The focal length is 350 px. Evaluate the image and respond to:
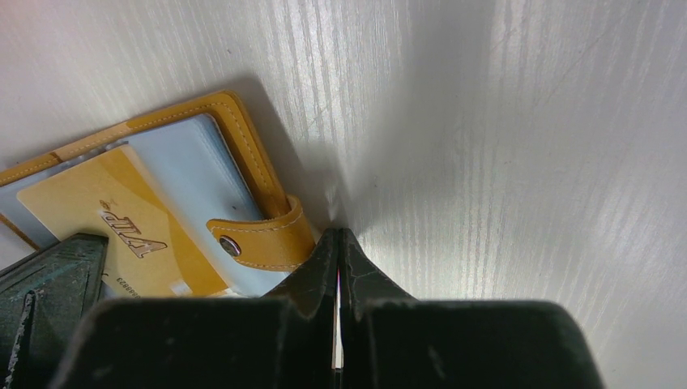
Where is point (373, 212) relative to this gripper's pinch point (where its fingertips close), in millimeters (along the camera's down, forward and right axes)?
(-10, -12, 14)

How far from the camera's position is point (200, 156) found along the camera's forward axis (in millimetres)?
122

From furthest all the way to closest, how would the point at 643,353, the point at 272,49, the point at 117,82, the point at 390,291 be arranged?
1. the point at 643,353
2. the point at 117,82
3. the point at 272,49
4. the point at 390,291

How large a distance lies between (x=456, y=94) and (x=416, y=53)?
1.7 cm

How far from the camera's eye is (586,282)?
0.14 metres

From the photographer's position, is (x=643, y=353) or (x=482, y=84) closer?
(x=482, y=84)

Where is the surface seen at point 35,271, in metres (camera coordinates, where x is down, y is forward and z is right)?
(0.032, 0.148, -0.131)

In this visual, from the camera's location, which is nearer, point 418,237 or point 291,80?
point 291,80

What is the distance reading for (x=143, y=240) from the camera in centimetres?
15.6

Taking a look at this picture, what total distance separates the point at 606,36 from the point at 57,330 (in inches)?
8.99

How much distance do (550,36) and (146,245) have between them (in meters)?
0.17

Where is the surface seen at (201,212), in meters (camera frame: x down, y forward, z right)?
(0.007, 0.140, -0.056)

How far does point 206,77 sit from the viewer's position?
118mm

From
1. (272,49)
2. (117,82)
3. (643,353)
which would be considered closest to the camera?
(272,49)

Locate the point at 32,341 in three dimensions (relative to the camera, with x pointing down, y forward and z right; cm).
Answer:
(6.3, 15.1, -13.4)

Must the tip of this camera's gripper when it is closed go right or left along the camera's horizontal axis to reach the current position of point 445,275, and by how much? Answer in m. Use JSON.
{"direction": "right", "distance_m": 0.046}

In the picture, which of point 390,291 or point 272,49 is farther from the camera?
point 272,49

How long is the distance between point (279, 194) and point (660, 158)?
4.74 inches

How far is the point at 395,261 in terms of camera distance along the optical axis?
0.15 m

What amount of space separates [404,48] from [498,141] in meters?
0.04

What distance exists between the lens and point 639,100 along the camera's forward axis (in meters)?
0.09

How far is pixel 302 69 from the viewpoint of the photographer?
0.358 feet

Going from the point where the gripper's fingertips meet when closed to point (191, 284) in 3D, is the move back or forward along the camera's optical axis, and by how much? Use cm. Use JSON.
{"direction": "forward", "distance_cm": 2.1}

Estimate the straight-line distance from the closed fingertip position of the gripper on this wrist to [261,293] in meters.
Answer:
0.05

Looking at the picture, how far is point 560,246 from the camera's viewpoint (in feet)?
0.42

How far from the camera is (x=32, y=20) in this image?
0.12m

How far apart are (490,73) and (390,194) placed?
0.173ft
